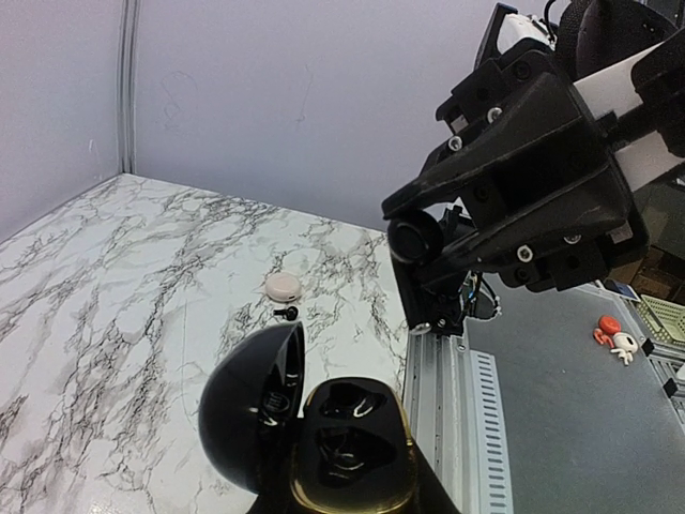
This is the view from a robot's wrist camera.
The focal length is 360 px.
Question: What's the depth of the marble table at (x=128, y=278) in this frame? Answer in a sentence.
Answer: The distance between the lens and the marble table at (x=128, y=278) is 45.1 cm.

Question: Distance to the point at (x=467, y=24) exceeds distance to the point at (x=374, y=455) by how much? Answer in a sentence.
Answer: The range offset of the point at (x=467, y=24) beyond the point at (x=374, y=455) is 45.8 cm.

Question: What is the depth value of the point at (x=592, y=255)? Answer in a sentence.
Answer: The scene depth at the point at (x=592, y=255) is 12.6 cm.

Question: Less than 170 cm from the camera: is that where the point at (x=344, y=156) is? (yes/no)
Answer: Yes.

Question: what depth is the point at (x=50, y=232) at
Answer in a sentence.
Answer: The distance from the camera to the point at (x=50, y=232) is 49.2 cm.

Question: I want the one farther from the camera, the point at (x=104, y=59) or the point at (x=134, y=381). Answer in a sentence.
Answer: Measured from the camera, the farther of the point at (x=104, y=59) and the point at (x=134, y=381) is the point at (x=104, y=59).

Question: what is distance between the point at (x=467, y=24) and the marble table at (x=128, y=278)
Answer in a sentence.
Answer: The Euclidean distance from the point at (x=467, y=24) to the marble table at (x=128, y=278) measures 69.8 cm.

